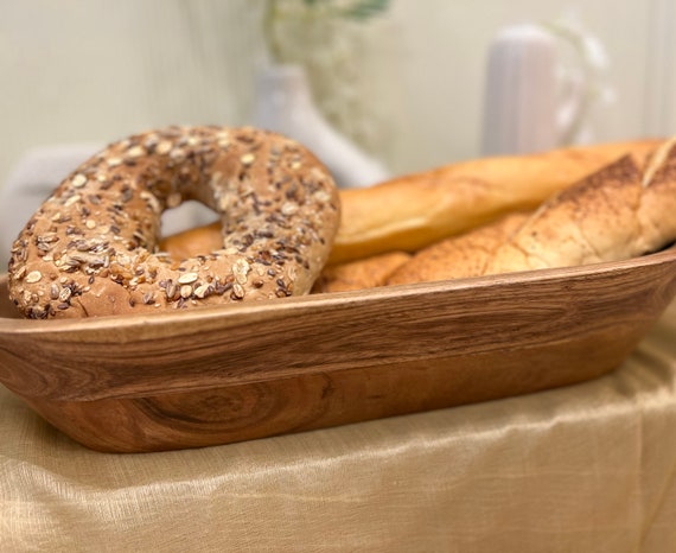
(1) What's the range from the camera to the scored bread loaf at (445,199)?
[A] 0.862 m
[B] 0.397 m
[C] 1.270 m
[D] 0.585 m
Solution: [D]
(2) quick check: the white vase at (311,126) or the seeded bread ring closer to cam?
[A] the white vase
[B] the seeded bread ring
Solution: [B]
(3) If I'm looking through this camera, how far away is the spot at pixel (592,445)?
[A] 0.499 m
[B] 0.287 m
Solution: [A]
